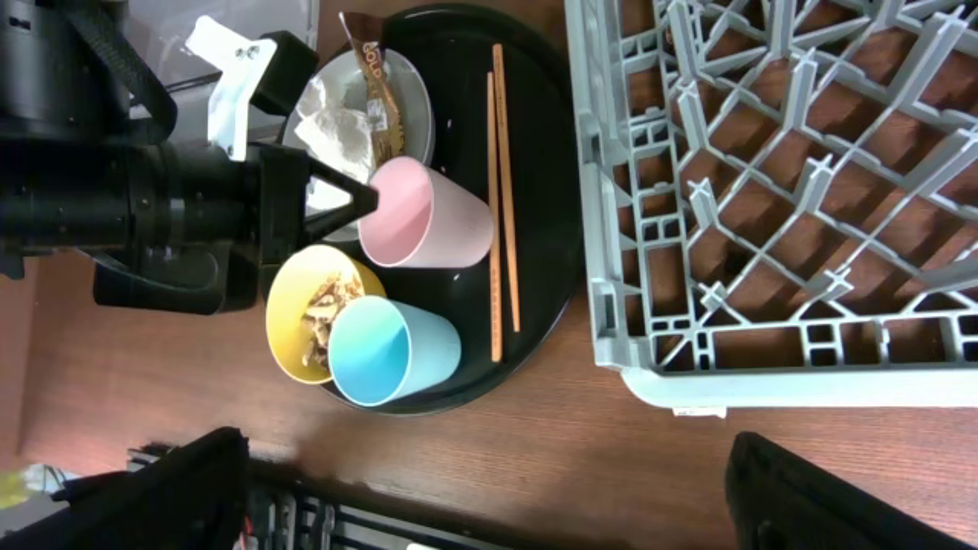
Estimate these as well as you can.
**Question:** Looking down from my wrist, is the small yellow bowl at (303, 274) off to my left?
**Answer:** Yes.

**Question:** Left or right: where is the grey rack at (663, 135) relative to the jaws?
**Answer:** Right.

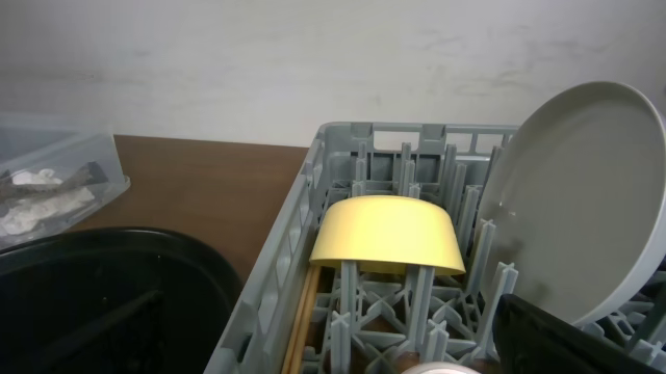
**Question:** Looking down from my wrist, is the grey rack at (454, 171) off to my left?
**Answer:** No.

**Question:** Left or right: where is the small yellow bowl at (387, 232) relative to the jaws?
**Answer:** Right.

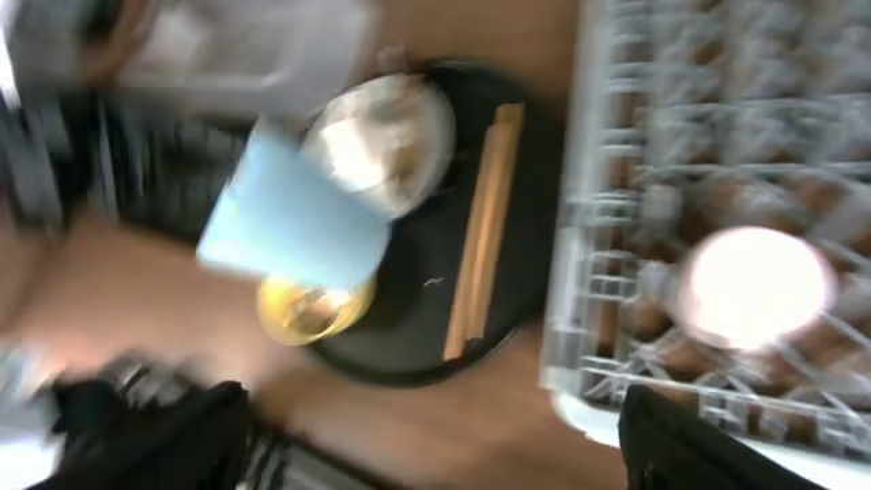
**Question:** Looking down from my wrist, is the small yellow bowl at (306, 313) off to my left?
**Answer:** Yes.

